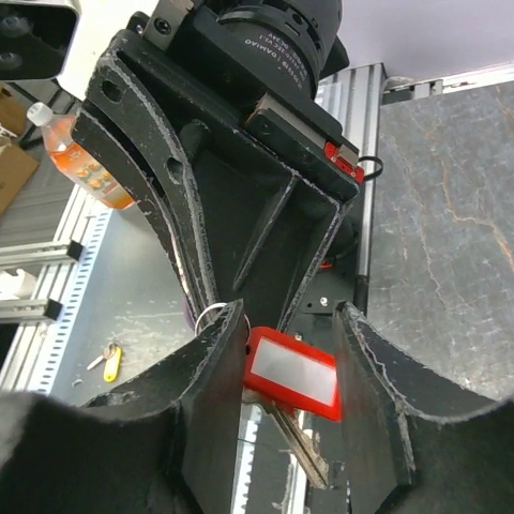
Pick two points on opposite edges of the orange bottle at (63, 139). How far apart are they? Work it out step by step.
True size ≈ 18.4 cm
Edges: (38, 103), (110, 207)
Size in pixels = √((110 - 38)² + (207 - 103)²) = 126 px
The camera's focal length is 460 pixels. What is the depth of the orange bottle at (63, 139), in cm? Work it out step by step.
Distance from the camera = focal length × true size / size in pixels = 460 × 18.4 / 126 = 67.2 cm
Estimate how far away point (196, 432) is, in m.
0.07
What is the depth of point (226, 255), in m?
0.16
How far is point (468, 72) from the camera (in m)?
0.70
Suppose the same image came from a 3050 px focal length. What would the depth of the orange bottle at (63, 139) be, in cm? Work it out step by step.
Distance from the camera = focal length × true size / size in pixels = 3050 × 18.4 / 126 = 445.4 cm
